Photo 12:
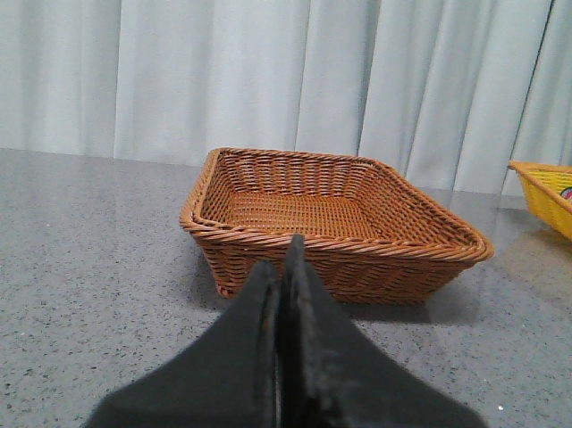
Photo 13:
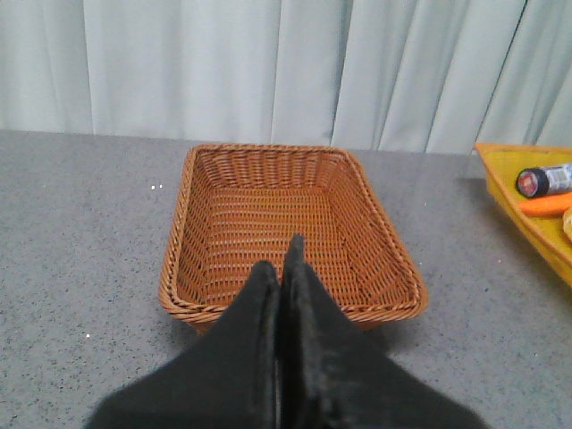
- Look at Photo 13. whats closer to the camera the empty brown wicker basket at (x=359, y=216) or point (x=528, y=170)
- The empty brown wicker basket at (x=359, y=216) is the nearer one.
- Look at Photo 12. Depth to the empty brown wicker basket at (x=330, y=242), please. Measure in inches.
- That's 12.1 inches.
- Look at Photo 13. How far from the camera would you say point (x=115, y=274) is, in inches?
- Roughly 19.2 inches from the viewpoint.
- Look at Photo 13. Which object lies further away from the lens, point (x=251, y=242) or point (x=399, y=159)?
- Point (x=399, y=159) is further away.
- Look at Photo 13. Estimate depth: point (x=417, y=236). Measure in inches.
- Approximately 23.6 inches.
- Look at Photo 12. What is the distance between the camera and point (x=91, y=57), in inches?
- The camera is 28.5 inches from point (x=91, y=57).
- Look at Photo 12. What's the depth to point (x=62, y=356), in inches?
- 10.4 inches.
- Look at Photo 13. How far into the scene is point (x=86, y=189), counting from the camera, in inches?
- 24.8 inches, roughly.
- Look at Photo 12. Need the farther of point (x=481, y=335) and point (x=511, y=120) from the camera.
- That's point (x=511, y=120).
